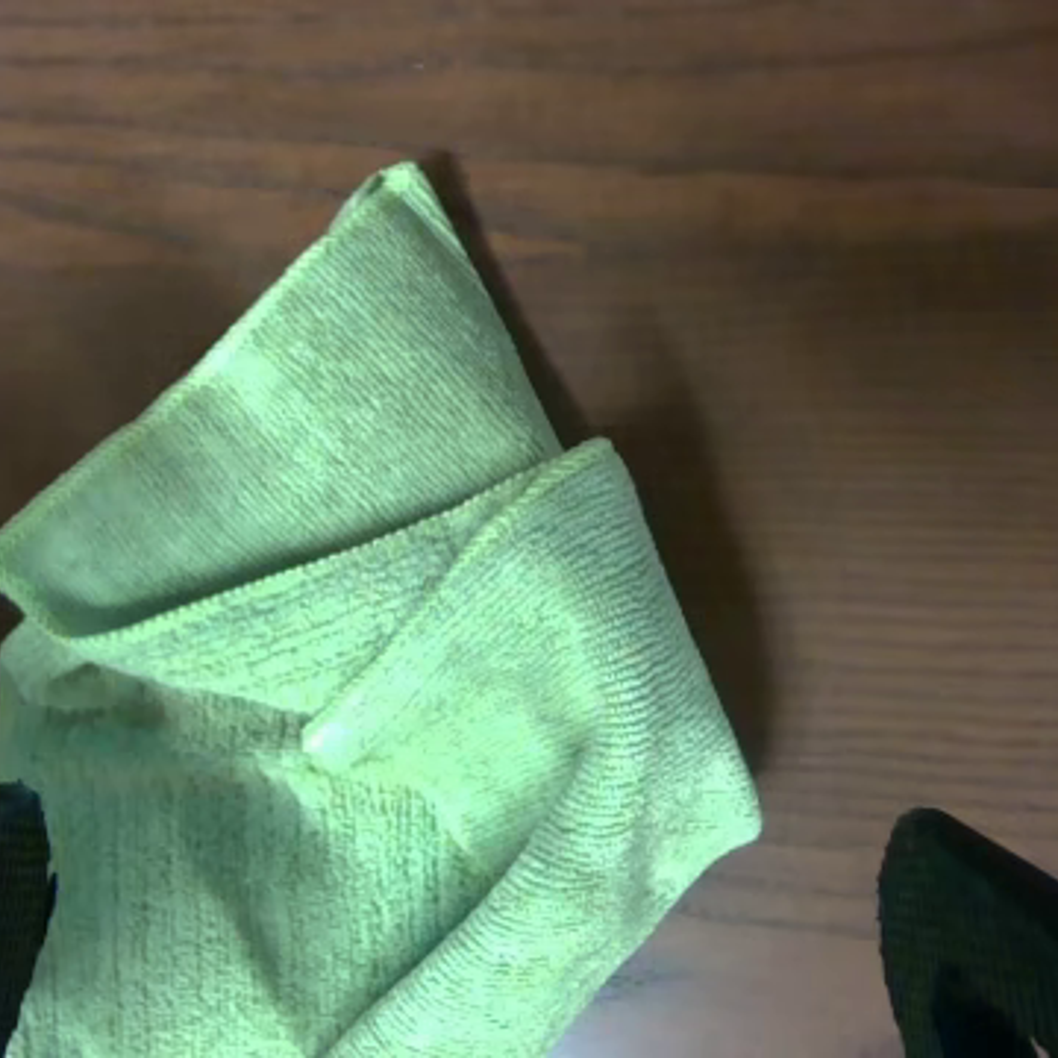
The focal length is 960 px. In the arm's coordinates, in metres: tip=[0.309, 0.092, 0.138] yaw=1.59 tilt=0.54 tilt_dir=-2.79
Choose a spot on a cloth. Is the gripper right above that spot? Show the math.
Cloth: pixel (421, 880)
Going straight down, the gripper lands at: (576, 707)
Gap right in the picture ≈ -0.035 m
Gap up in the picture ≈ -0.038 m
Picture right, in the arm's axes = (cos(yaw), sin(yaw)) = (cos(1.59), sin(1.59)) = (-0.019, 1.000)
Picture up, in the arm's axes = (-sin(yaw), cos(yaw)) = (-1.000, -0.019)
Move = gap right × picture right + gap up × picture up = -0.035 × (-0.019, 1.000) + (-0.038) × (-1.000, -0.019) = (0.039, -0.034) m
Goal = tip + move = (0.309, 0.092) + (0.039, -0.034) = (0.348, 0.058) m
Distance to move = √(0.039² + (-0.034)²) = 0.052 m
Lined up (within 0.02 m)? 0.052 ≥ 0.02, so no
